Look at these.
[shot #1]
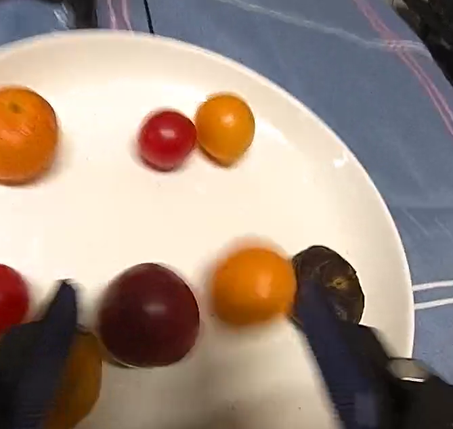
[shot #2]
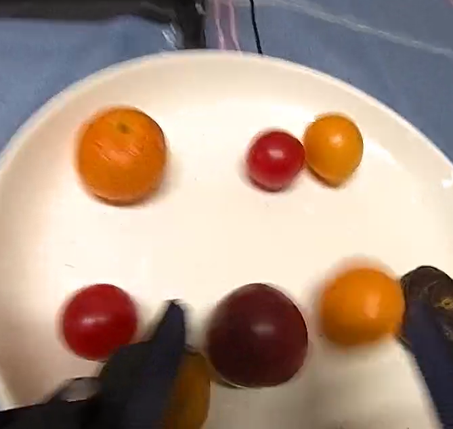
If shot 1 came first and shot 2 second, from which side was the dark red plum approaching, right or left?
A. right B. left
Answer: B
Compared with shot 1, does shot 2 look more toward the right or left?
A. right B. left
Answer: B
